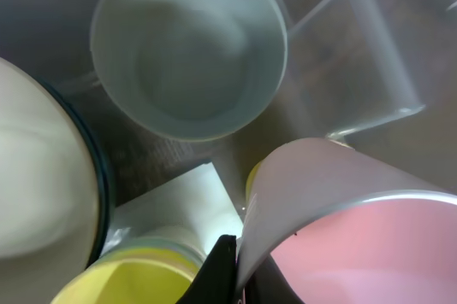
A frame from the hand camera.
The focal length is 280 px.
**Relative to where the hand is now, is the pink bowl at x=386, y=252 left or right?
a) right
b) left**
a) right

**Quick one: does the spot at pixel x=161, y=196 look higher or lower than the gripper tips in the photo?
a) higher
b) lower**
a) higher

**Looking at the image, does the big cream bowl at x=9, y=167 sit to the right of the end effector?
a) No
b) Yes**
a) No

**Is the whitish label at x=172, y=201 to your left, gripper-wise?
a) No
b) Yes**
b) Yes

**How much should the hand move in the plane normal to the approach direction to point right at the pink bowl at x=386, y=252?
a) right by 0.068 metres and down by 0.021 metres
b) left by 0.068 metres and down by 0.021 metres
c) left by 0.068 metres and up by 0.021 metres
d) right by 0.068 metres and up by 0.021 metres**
a) right by 0.068 metres and down by 0.021 metres

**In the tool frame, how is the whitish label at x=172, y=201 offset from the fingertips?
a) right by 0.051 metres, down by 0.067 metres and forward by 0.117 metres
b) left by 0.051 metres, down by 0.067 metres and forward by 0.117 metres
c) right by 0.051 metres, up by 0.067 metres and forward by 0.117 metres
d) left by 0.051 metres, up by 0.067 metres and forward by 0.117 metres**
b) left by 0.051 metres, down by 0.067 metres and forward by 0.117 metres

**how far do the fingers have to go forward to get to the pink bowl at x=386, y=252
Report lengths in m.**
0.019 metres

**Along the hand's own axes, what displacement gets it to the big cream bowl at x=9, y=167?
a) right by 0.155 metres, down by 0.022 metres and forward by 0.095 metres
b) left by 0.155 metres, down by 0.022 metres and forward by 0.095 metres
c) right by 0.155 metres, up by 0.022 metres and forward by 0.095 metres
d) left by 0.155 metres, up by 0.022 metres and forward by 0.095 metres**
b) left by 0.155 metres, down by 0.022 metres and forward by 0.095 metres

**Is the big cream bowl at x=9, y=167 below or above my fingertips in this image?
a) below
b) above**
b) above

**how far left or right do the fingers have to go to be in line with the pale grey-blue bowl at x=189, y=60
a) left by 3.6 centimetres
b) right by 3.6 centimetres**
a) left by 3.6 centimetres

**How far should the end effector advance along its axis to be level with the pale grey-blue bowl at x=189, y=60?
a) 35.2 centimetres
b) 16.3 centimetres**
b) 16.3 centimetres

